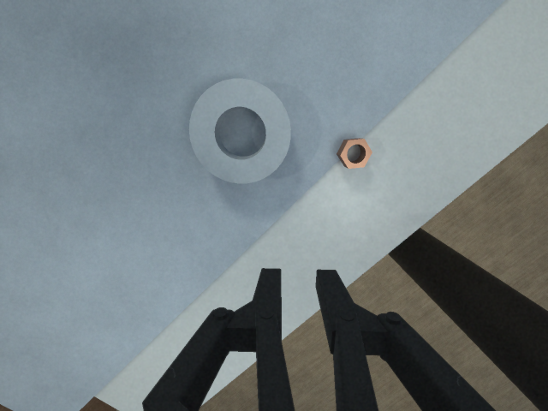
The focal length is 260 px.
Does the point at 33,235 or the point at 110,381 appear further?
the point at 110,381

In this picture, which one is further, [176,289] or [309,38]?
[176,289]

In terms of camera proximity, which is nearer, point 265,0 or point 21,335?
point 265,0

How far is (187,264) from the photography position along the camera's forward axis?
8.18 inches

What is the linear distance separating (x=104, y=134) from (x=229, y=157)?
90mm

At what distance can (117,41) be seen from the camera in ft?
0.53

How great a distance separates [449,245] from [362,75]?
3.555ft

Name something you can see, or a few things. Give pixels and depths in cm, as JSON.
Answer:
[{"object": "nut", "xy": [362, 155], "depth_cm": 18.2}]

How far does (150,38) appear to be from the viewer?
0.16m

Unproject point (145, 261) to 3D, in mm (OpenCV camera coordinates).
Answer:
(-102, 45, 206)

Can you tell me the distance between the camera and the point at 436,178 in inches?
7.73

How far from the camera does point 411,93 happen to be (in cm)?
17.8

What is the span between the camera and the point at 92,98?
169 millimetres

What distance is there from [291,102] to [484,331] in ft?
1.20

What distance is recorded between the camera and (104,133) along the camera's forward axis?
6.94 inches

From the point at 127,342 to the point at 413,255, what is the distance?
463 mm

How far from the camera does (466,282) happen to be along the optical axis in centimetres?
37.0

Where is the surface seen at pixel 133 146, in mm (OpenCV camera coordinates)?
(-98, -41, 179)
